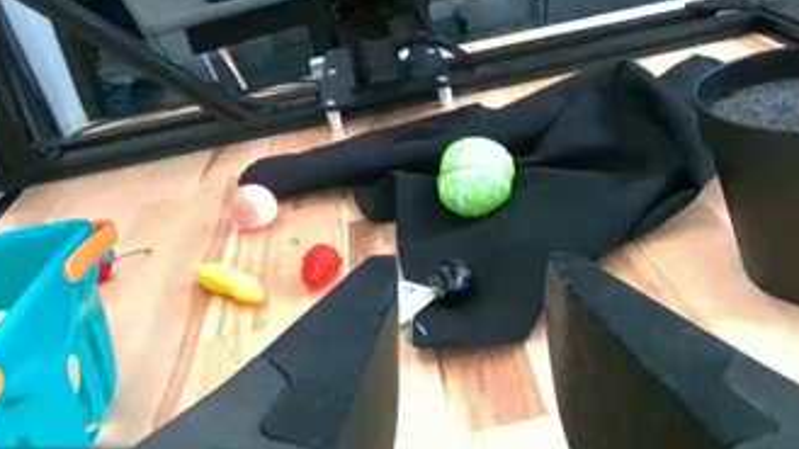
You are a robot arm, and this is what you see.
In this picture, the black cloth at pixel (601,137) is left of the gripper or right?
right
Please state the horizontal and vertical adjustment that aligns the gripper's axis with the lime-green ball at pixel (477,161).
3.3 centimeters to the right, then 12.8 centimeters down
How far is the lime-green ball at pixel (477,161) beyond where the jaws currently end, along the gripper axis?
about 37.6 centimeters
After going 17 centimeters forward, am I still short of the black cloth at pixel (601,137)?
yes
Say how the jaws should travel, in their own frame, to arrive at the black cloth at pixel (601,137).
12.0 centimeters to the right, then 12.4 centimeters down, then 41.2 centimeters forward
